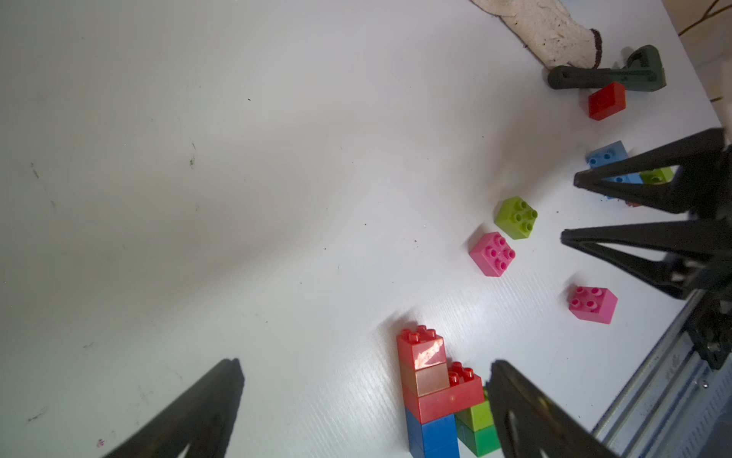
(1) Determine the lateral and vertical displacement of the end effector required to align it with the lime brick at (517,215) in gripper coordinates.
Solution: 16.1 cm to the right, then 2.2 cm down
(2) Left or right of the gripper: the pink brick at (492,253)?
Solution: right
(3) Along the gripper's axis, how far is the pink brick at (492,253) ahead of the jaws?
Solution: about 15.7 cm
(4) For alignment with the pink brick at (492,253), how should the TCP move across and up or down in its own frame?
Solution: 12.9 cm to the right, then 5.0 cm down
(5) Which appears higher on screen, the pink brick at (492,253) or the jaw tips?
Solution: the pink brick at (492,253)
